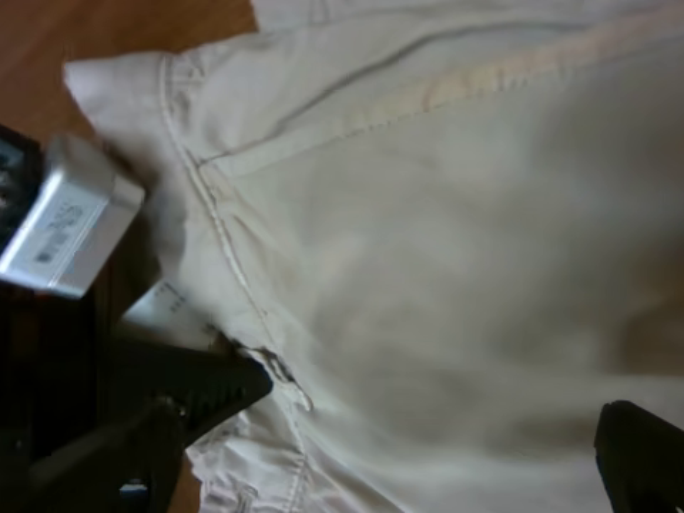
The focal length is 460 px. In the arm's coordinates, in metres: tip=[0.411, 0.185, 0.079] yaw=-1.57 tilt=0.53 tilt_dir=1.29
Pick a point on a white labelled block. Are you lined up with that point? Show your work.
White labelled block: pixel (66, 214)
Going straight down, the gripper lands at: (501, 298)
Error right in the image ≈ -0.108 m
Error up in the image ≈ 0.033 m
Image right, in the arm's axes = (cos(yaw), sin(yaw)) = (cos(-1.57), sin(-1.57)) = (0.001, -1.000)
Image up, in the arm's axes = (-sin(yaw), cos(yaw)) = (1.000, 0.001)
Move = error right × image right + error up × image up = -0.108 × (0.001, -1.000) + 0.033 × (1.000, 0.001) = (0.033, 0.108) m
Target = tip + move = (0.411, 0.185) + (0.033, 0.108) = (0.444, 0.293) m
Distance to move = √(0.033² + 0.108²) = 0.113 m
Lined up (within 0.02 m)? 0.113 ≥ 0.02, so no
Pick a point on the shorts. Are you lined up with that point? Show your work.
Shorts: pixel (508, 242)
Going straight down, the gripper lands at: (501, 298)
Error right in the image ≈ 0.000 m
Error up in the image ≈ 0.020 m
Image right, in the arm's axes = (cos(yaw), sin(yaw)) = (cos(-1.57), sin(-1.57)) = (0.001, -1.000)
Image up, in the arm's axes = (-sin(yaw), cos(yaw)) = (1.000, 0.001)
Move = error right × image right + error up × image up = 0.000 × (0.001, -1.000) + 0.020 × (1.000, 0.001) = (0.020, 0.000) m
Target = tip + move = (0.411, 0.185) + (0.020, 0.000) = (0.431, 0.185) m
Distance to move = √(0.020² + 0.000²) = 0.02000 m
Lined up (within 0.02 m)? 0.02000 ≥ 0.02, so no
